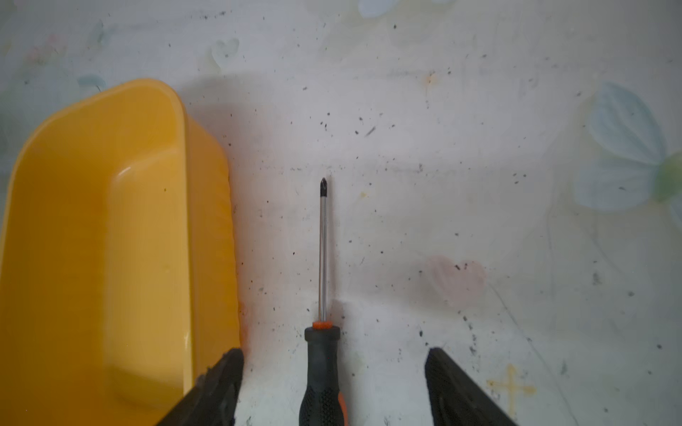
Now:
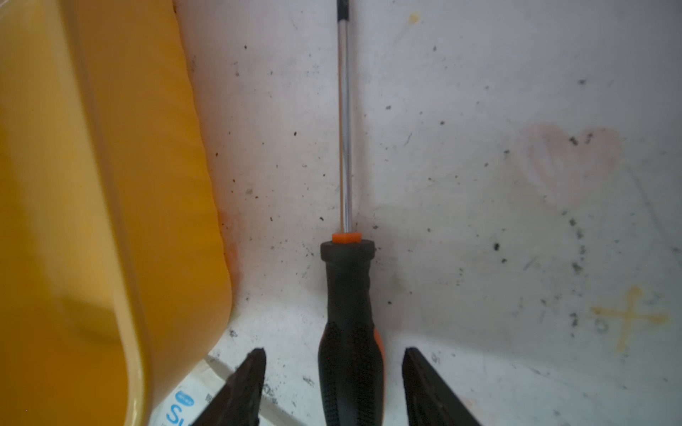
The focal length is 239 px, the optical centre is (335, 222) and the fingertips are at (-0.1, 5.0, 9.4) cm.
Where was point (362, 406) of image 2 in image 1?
out of view
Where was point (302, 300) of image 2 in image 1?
[292, 371]
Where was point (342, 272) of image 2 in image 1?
[317, 348]
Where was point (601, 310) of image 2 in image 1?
[493, 382]
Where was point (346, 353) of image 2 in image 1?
[317, 409]
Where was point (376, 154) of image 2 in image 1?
[343, 269]
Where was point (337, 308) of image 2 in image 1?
[313, 377]
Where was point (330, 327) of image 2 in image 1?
[308, 390]
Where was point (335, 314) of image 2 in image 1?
[311, 381]
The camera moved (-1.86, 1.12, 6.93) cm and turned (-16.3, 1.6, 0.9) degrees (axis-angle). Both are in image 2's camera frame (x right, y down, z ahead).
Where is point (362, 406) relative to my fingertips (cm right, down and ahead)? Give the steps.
Match in image 1: out of view, so can't triangulate
Depth by eye ≈ 9.5 cm
Right of the camera ≈ 1.1 cm
Down from the camera ≈ 6.9 cm
From the fingertips = (right, down, depth) - fingertips = (1.1, 6.9, 9.5) - (-0.1, 5.0, 9.4) = (1.2, 1.9, 0.1) cm
Would the fingertips close on that exact spot? maybe
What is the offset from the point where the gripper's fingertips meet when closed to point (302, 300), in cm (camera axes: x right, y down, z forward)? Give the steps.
Match in image 1: (292, 371)
Lens distortion: small, but non-square pixels can throw off triangulation
Depth by eye ≈ 13.1 cm
Right of the camera ≈ -1.8 cm
Down from the camera ≈ 4.0 cm
From the fingertips = (right, down, depth) - fingertips = (-1.8, 4.0, 13.1) - (-0.1, 5.0, 9.4) = (-1.7, -1.0, 3.7) cm
Would the fingertips close on that exact spot? no
